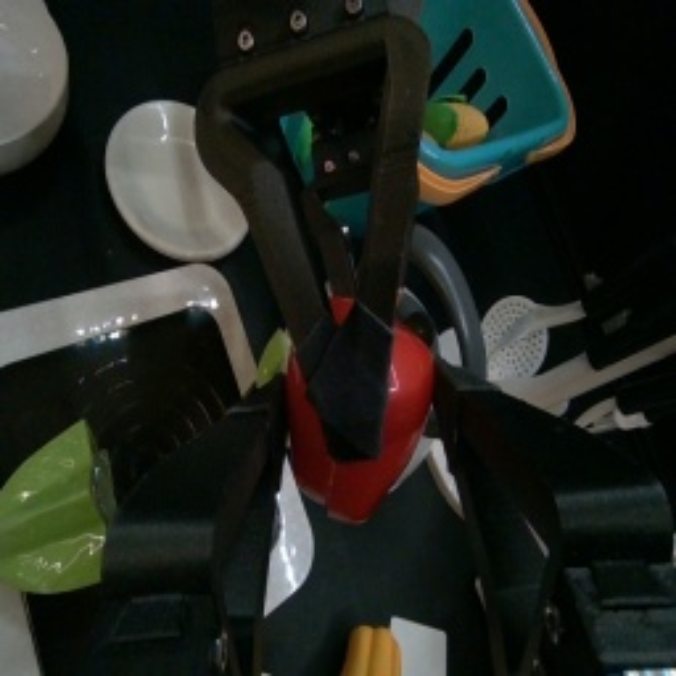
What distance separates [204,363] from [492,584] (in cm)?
18.1

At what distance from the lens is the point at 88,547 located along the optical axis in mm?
160

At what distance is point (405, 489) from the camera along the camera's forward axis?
31.4cm

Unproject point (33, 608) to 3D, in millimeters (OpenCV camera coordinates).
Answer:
(-125, 83, 167)

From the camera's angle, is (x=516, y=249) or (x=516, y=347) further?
(x=516, y=249)

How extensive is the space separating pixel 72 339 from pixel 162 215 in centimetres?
9.8

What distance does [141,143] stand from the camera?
0.286m

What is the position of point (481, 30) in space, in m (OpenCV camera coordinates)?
(0.145, -0.234, 0.420)

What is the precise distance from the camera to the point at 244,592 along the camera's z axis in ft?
0.337

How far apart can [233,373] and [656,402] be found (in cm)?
25.8

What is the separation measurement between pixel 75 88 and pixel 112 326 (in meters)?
0.154

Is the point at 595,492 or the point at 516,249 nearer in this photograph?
the point at 595,492

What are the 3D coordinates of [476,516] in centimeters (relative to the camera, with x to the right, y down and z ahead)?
(3.7, 3.7, 11.2)

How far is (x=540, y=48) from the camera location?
0.384 metres

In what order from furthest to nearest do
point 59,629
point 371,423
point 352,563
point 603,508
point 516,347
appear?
1. point 516,347
2. point 352,563
3. point 59,629
4. point 371,423
5. point 603,508

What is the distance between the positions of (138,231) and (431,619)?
27.8 centimetres

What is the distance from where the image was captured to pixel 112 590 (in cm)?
7.1

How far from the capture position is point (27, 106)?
24.1 cm

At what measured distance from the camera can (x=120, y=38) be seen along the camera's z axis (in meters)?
0.317

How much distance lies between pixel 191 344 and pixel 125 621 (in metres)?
0.178

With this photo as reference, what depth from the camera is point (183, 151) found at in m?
0.304

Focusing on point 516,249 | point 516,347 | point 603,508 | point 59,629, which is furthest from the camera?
point 516,249

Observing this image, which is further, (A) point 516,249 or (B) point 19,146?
(A) point 516,249
